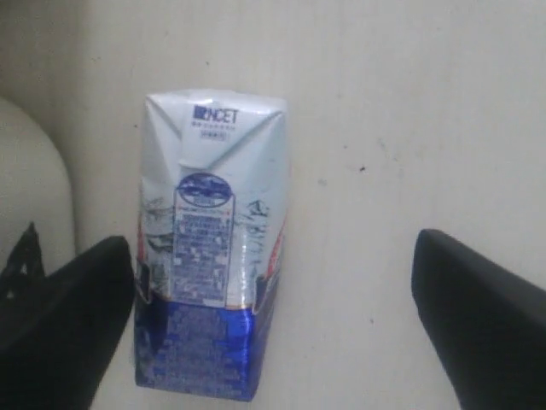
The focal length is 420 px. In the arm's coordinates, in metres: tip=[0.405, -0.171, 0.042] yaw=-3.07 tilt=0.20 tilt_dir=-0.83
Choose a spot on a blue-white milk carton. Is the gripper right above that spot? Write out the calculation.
Blue-white milk carton: pixel (212, 256)
Going straight down, the gripper lands at: (293, 229)
Error right in the image ≈ -0.021 m
Error up in the image ≈ 0.009 m (measured parallel to the ground, though from here the point appears below the landing spot)
Image right, in the arm's axes = (cos(yaw), sin(yaw)) = (cos(-3.07), sin(-3.07)) = (-0.997, -0.072)
Image up, in the arm's axes = (-sin(yaw), cos(yaw)) = (0.072, -0.997)
Move = error right × image right + error up × image up = -0.021 × (-0.997, -0.072) + 0.009 × (0.072, -0.997) = (0.022, -0.007) m
Target = tip + move = (0.405, -0.171) + (0.022, -0.007) = (0.427, -0.178) m
Distance to move = √(0.022² + (-0.007)²) = 0.023 m
Lined up (within 0.02 m)? 0.023 ≥ 0.02, so no
